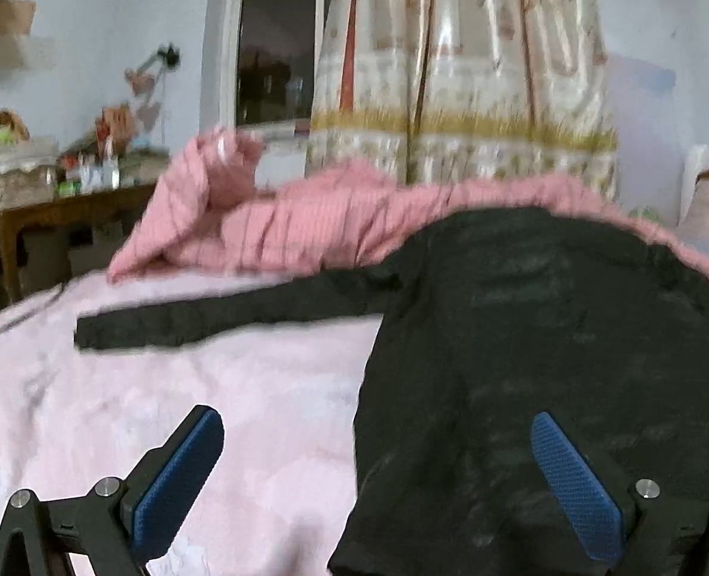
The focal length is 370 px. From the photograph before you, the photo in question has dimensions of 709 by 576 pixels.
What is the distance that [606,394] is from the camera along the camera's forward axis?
272mm

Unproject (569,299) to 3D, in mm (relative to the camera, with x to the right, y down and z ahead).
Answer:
(312, 14, 464)

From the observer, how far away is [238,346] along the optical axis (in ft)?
1.37

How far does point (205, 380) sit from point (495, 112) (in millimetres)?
1226

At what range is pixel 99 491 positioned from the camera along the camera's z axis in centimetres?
6.2

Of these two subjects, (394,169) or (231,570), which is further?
(394,169)

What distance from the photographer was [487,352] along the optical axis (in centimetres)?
37.1

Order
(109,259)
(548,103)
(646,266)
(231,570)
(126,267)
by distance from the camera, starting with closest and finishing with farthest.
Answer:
(231,570)
(646,266)
(126,267)
(548,103)
(109,259)

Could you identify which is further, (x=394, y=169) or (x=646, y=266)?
(x=394, y=169)

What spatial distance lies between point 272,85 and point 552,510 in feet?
6.09

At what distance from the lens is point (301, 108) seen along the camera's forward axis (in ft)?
5.08

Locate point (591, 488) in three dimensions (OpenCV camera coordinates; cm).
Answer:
(5.7, 4.8, 6.4)

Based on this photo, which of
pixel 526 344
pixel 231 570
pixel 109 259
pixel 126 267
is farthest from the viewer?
pixel 109 259

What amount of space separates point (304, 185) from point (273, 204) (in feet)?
0.96

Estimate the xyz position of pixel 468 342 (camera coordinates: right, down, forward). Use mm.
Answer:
(127, 61, 393)

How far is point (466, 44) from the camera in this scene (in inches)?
42.29

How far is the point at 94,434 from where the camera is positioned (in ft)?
0.77

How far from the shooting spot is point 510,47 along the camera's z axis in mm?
1029

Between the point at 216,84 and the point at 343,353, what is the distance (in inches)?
68.42

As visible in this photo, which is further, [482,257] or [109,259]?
[109,259]

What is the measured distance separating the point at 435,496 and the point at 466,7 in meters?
1.49

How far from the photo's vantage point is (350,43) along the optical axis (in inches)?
45.05

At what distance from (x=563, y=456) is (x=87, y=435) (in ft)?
1.10
